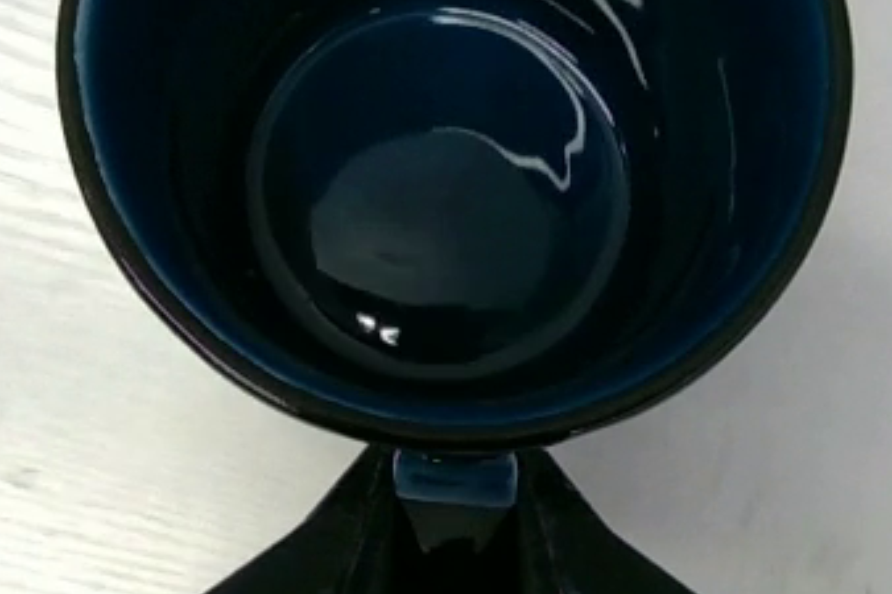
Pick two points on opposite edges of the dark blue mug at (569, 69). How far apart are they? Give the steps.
True span: about 9.1 cm
Opposite edges: (59, 69), (848, 69)
Span in the image = 848 - 59 = 789 px
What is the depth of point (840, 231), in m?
0.22
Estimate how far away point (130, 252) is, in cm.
11.4
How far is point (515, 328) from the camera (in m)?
0.17
